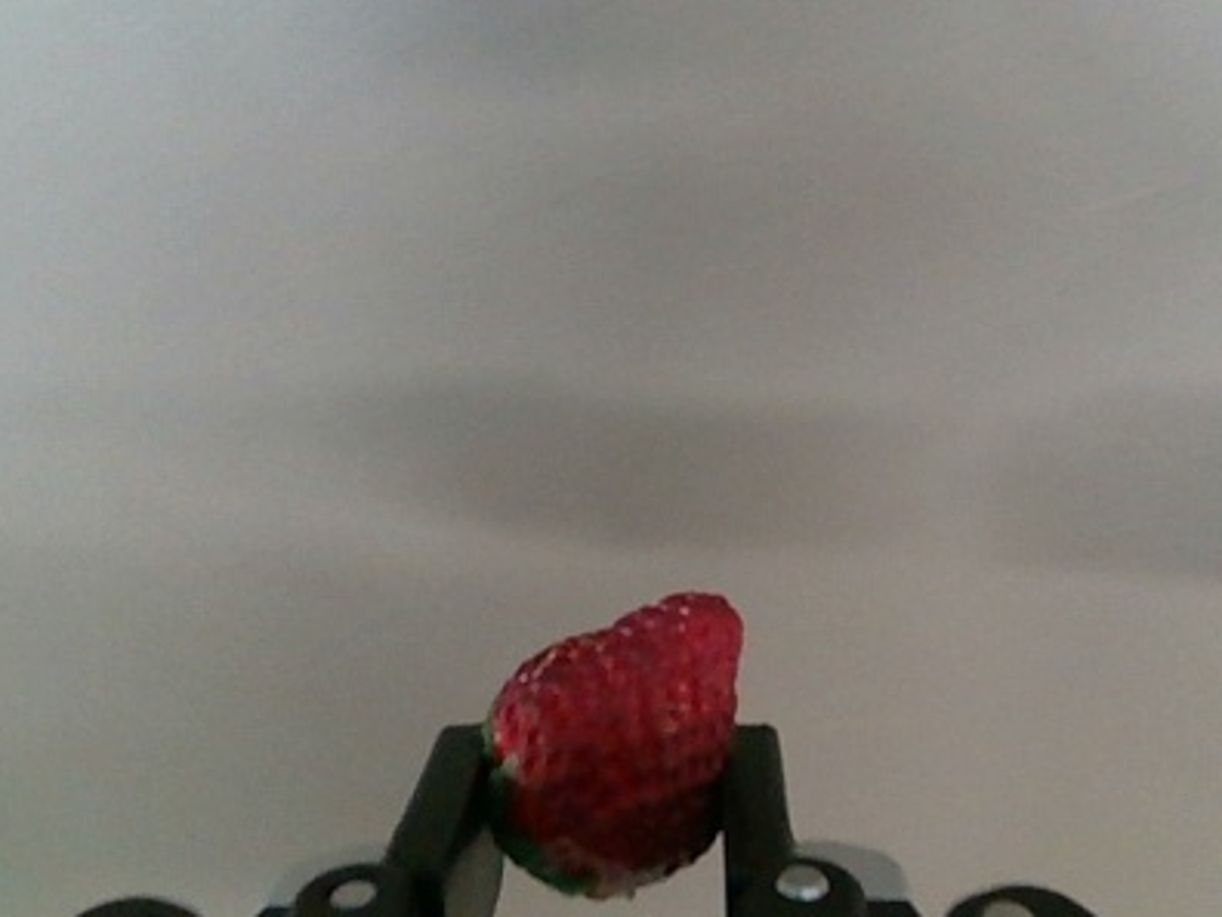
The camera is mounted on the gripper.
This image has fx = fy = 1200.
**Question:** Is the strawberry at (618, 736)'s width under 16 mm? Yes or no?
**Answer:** no

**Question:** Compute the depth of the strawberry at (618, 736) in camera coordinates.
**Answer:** 14.1 cm

